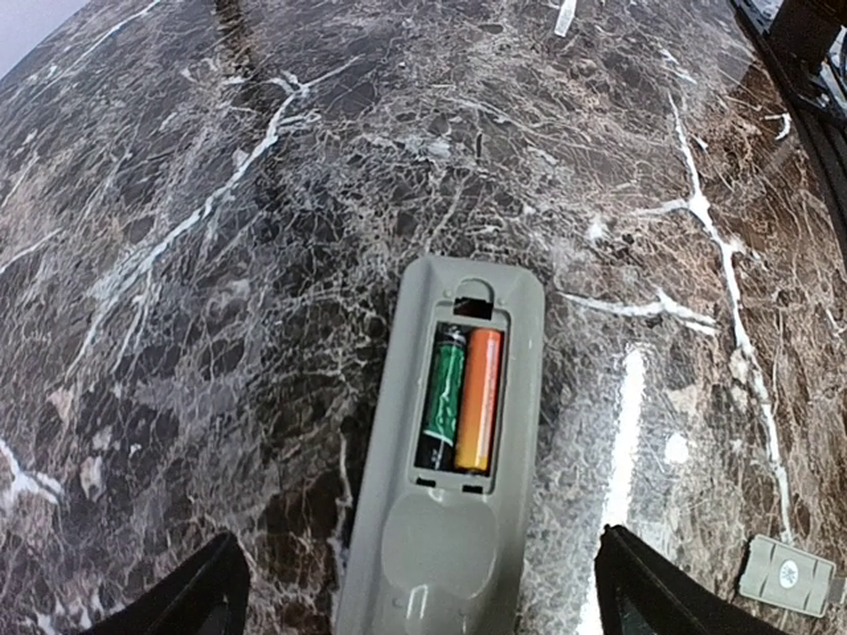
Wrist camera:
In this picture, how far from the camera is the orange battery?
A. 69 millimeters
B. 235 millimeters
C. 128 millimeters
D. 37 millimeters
C. 128 millimeters

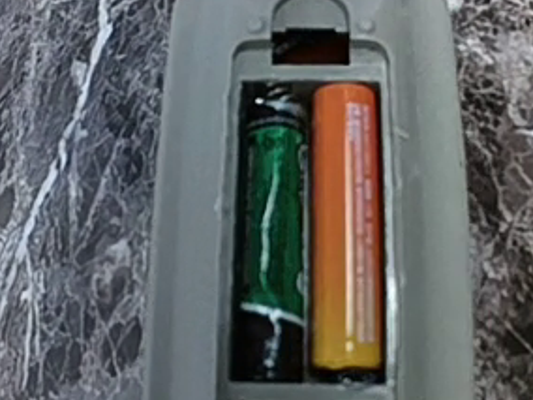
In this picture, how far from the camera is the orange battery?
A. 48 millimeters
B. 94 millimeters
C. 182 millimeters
B. 94 millimeters

